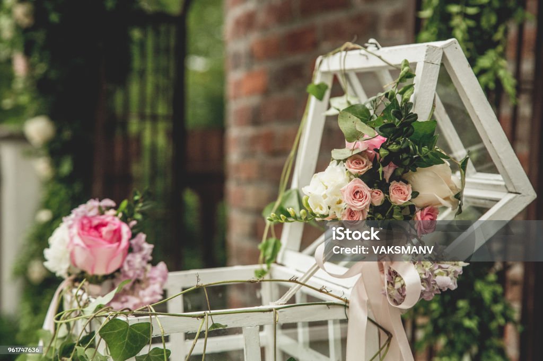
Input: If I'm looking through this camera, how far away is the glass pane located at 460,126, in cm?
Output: 113.0
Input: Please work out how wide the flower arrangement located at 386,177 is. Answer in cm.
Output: 23.9
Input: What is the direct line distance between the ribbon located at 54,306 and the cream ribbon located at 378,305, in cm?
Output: 44.1
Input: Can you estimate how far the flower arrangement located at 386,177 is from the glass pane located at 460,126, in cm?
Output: 19.6
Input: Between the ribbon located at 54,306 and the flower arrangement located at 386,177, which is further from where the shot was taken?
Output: ribbon
